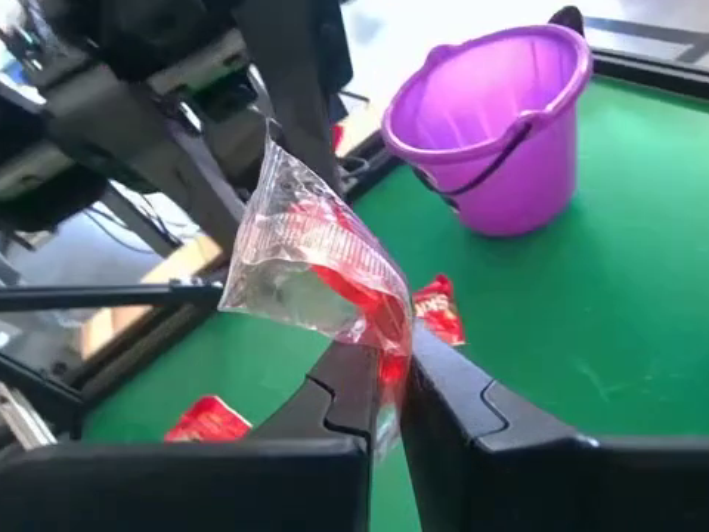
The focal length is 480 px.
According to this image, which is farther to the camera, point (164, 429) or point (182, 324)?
point (182, 324)

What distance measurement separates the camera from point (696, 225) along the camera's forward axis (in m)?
0.37

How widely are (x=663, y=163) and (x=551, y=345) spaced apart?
0.658 ft

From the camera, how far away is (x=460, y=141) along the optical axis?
0.48 meters

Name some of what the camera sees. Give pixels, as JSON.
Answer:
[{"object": "clear crinkly red-filled candy", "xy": [316, 266]}]

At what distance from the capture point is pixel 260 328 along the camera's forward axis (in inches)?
20.85

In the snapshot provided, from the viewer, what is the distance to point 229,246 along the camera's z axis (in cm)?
14.1

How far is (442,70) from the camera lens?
0.45 metres

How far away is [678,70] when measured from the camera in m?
0.46

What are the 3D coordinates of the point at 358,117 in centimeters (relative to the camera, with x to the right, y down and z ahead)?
(0.5, -21.7, 70.3)

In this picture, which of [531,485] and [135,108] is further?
[135,108]

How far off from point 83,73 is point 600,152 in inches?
17.90

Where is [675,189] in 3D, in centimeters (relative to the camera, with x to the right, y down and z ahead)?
(26.7, -6.3, 39.8)

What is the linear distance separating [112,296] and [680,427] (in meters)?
0.52

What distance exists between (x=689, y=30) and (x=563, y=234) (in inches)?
74.03

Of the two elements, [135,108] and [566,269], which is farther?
[566,269]

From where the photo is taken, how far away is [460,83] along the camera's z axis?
45.5 cm

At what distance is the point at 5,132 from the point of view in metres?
0.14
